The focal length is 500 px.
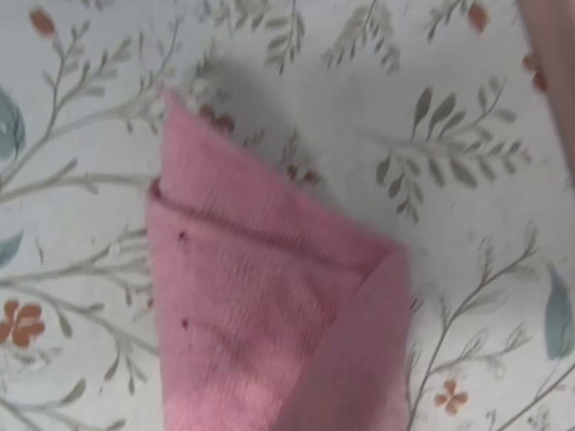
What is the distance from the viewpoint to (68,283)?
18.9 cm

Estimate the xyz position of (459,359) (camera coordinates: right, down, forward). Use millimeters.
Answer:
(65, 50, 177)

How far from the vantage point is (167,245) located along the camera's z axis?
0.601 ft

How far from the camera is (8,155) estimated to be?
196mm

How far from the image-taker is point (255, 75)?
0.196 m

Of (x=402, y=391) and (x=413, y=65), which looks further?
(x=413, y=65)

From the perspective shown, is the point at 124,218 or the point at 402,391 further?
the point at 124,218

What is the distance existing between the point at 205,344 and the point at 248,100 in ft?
0.272

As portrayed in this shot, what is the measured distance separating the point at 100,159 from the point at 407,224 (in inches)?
4.34

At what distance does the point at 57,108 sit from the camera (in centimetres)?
19.7

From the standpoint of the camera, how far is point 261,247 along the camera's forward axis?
0.180 m

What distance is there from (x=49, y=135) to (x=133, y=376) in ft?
0.271

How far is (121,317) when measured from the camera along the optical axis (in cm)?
18.6

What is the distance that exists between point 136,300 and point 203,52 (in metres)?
0.086

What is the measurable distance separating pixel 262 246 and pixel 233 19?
78 millimetres

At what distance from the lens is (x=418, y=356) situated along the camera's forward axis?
17.8 centimetres

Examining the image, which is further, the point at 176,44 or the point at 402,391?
the point at 176,44

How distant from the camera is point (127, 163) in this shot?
193mm

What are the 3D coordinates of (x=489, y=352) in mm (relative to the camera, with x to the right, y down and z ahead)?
(77, 48, 176)

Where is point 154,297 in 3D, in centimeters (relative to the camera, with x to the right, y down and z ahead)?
(-4.5, 2.8, 18.6)

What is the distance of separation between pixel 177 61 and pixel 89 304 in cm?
8.6
